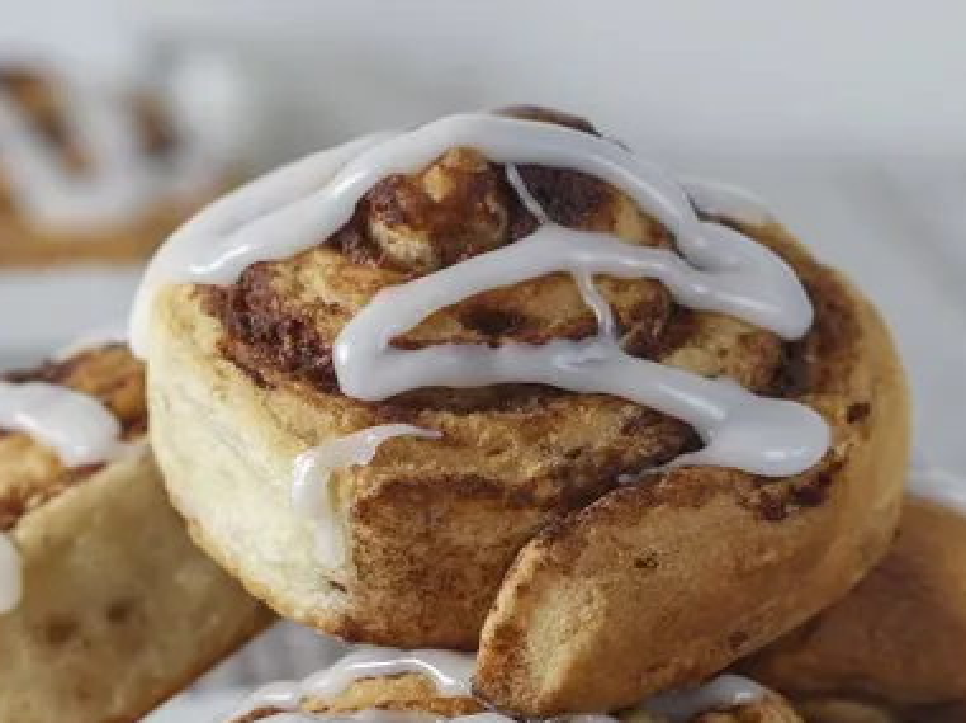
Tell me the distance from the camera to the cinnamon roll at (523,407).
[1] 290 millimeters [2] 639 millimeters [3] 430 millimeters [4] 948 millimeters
[3]
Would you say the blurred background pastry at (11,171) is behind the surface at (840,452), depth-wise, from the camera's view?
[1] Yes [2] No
[1]
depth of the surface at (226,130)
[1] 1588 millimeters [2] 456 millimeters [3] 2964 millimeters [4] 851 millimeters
[4]
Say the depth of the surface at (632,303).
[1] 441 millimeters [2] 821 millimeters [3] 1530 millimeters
[1]
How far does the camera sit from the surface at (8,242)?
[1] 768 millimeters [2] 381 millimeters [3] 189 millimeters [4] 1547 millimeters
[1]
